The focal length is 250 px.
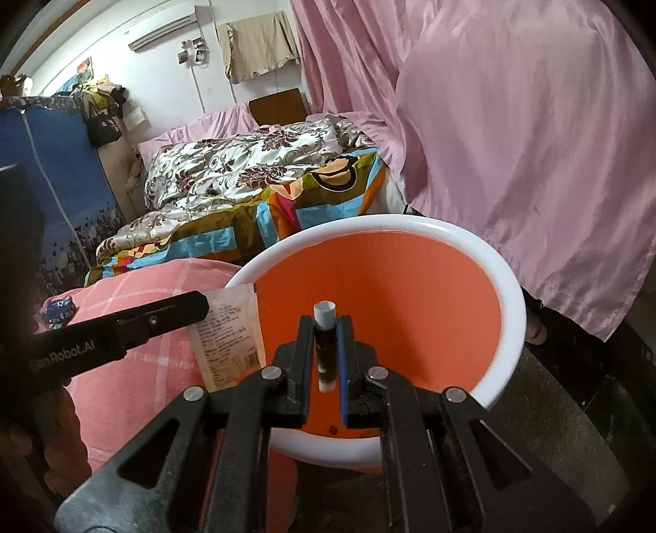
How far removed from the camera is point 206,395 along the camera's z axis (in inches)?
2.58

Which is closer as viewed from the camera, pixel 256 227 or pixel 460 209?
pixel 460 209

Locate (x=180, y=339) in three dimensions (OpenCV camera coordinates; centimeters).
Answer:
(-14.7, 8.2, 22.2)

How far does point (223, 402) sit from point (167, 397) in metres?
0.15

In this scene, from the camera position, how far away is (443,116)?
0.35m

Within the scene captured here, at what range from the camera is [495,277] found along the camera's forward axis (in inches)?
7.23

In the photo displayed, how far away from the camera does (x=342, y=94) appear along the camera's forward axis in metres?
1.28

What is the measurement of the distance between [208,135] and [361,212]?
2.15 m

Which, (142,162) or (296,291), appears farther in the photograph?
(142,162)

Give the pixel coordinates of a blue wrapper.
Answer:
(58,314)

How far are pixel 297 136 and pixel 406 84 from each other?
63.3cm

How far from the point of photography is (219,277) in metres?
0.36

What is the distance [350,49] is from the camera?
0.87 m

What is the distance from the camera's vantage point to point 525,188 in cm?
24.9

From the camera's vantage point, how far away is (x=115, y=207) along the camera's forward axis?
144.9 centimetres

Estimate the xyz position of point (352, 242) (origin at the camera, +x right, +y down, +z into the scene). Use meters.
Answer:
(0.039, -0.023, 0.318)

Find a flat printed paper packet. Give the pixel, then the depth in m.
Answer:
(230, 332), 0.156 m

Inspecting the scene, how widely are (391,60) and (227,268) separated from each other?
1.08 m

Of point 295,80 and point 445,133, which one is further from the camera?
point 295,80
